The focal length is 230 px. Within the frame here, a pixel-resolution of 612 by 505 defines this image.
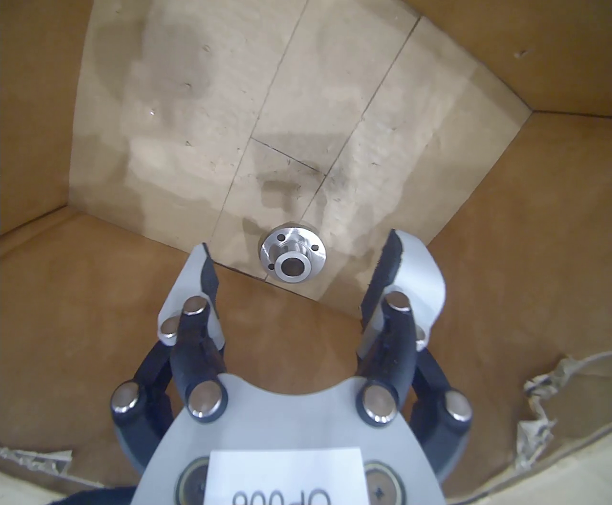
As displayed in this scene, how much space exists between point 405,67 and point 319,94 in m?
0.057

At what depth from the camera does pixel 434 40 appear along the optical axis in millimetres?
129

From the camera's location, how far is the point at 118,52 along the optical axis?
0.128m

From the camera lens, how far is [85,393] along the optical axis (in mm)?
95

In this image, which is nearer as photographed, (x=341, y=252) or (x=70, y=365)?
(x=70, y=365)

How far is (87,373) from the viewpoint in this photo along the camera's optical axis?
101mm

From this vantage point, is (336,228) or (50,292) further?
(336,228)

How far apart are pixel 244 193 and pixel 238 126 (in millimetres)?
47

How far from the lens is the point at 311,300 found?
22.7 cm

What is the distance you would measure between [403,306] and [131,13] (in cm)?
20.9

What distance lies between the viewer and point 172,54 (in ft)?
0.429

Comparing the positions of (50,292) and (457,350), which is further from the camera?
(457,350)

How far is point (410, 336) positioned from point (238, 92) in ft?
0.532

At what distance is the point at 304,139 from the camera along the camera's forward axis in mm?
158

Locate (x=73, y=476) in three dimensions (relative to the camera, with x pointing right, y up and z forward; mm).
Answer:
(-83, -86, 74)

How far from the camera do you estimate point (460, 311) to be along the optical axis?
150 millimetres

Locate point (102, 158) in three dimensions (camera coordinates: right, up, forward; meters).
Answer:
(-0.139, 0.063, 0.158)

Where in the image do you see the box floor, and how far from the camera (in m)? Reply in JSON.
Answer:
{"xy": [287, 119], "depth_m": 0.151}

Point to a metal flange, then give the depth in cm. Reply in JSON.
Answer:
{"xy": [292, 256], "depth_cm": 17.8}
